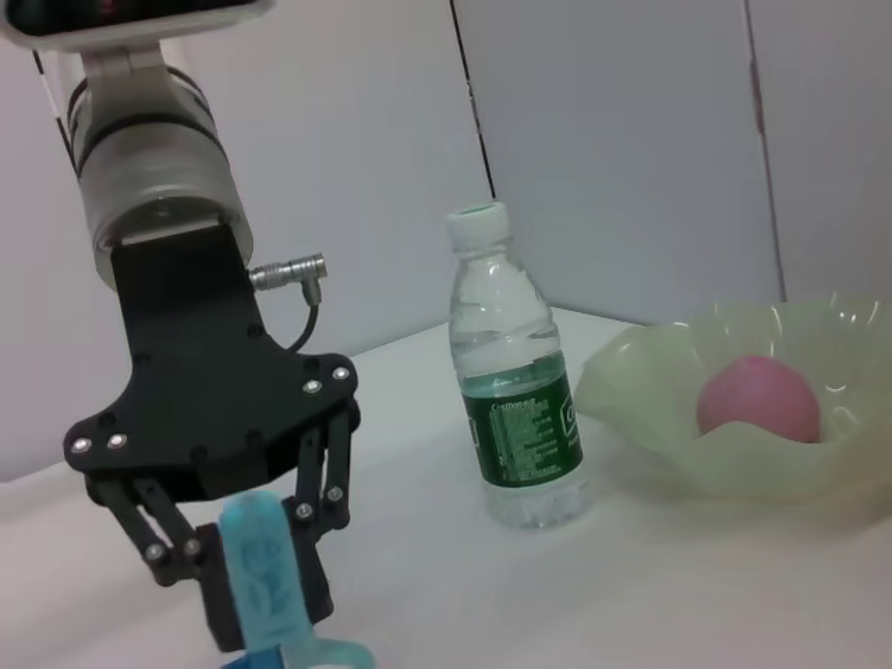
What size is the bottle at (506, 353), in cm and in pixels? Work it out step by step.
Physical size ≈ 17.7 cm
Edges: (477, 208), (542, 525)
Apparent size = sqrt((542 - 477)^2 + (525 - 208)^2) = 324 px
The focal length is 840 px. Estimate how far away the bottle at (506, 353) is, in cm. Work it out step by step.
Distance = focal length * physical size / apparent size = 840 * 17.7 / 324 = 45.9 cm
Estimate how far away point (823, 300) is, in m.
0.559
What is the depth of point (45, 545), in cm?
60.9
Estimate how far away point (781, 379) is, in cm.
47.7
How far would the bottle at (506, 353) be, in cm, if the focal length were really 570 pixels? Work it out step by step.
Distance = focal length * physical size / apparent size = 570 * 17.7 / 324 = 31.1 cm
